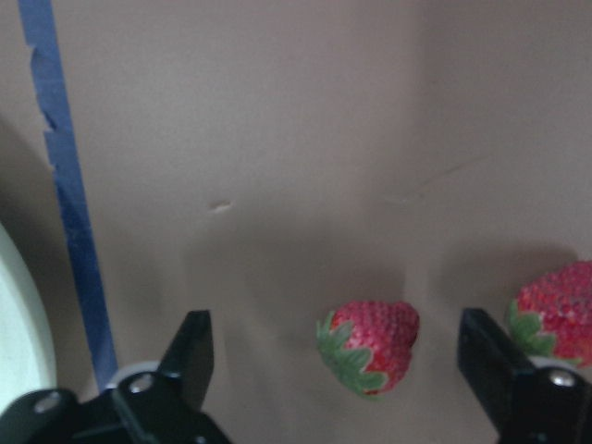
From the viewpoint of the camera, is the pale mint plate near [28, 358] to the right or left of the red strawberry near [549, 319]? Left
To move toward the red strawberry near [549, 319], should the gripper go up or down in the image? Up
